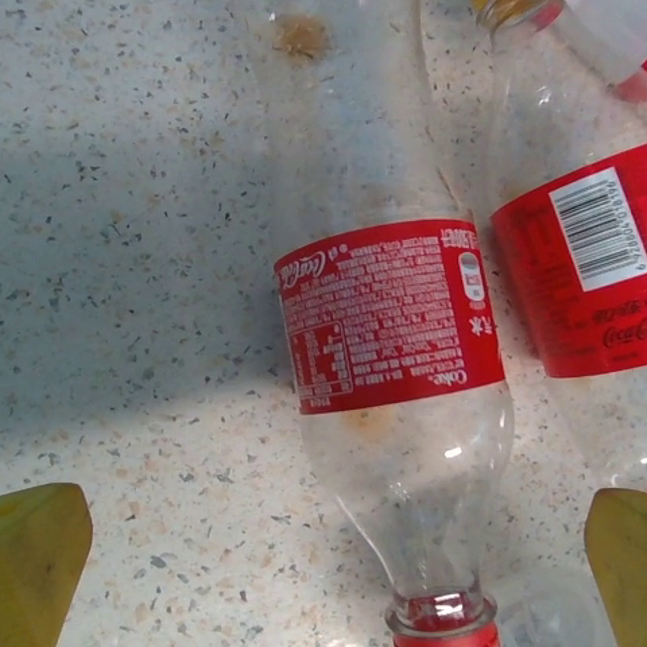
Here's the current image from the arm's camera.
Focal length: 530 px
Would shoving the bottle near <630, 276> leftward bring it closer to the middle of the picture?
Answer:
yes
Which half of the photo should I crop off to keep the bottle near <630, 276>, right or left?
Answer:
left
